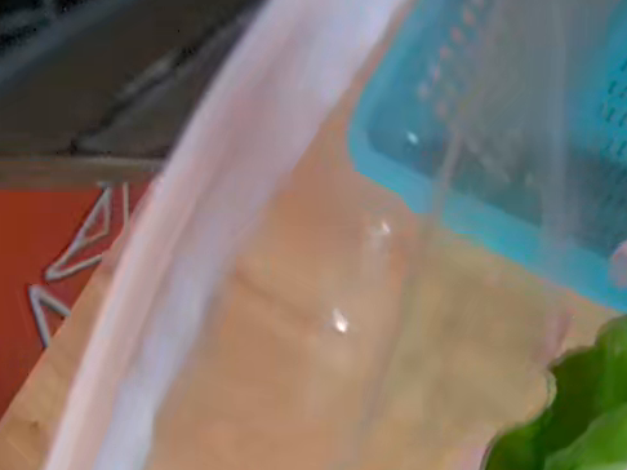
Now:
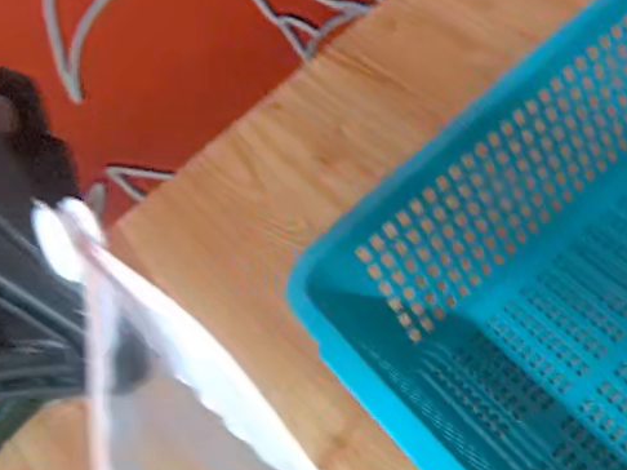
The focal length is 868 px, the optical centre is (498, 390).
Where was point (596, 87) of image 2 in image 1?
out of view
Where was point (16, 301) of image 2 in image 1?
moved
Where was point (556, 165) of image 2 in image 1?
out of view
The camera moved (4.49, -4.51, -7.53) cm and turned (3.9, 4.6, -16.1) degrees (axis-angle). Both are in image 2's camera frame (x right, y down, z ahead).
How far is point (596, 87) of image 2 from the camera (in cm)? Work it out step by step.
Same point in image 1: out of view, so can't triangulate
Depth ≈ 56.6 cm
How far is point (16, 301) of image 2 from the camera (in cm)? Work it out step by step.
Same point in image 1: it moved, so can't triangulate
Depth ≈ 21.1 cm
